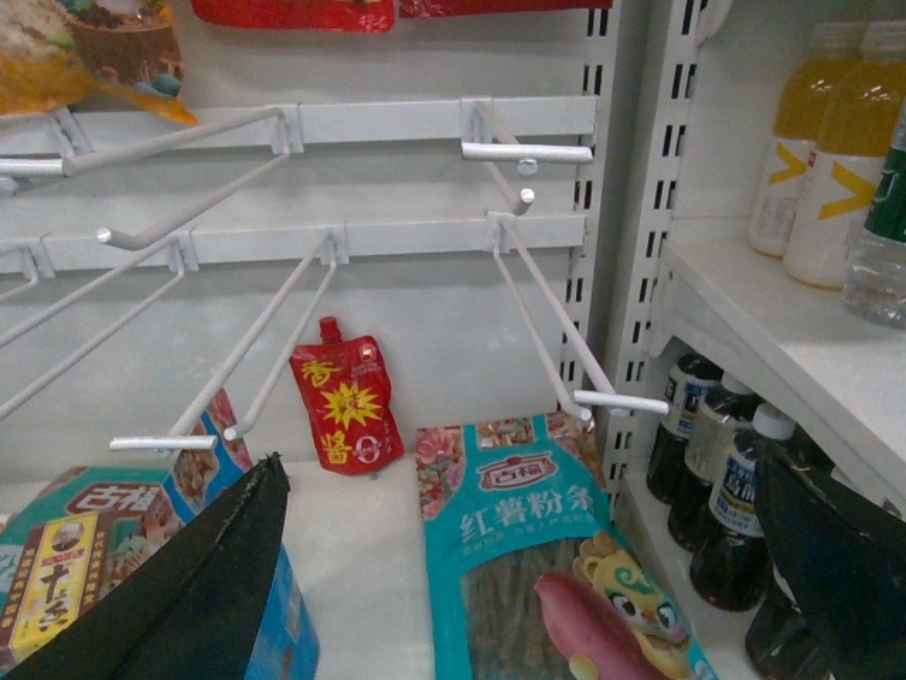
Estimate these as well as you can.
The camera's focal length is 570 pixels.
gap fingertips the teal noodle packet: 37 centimeters.
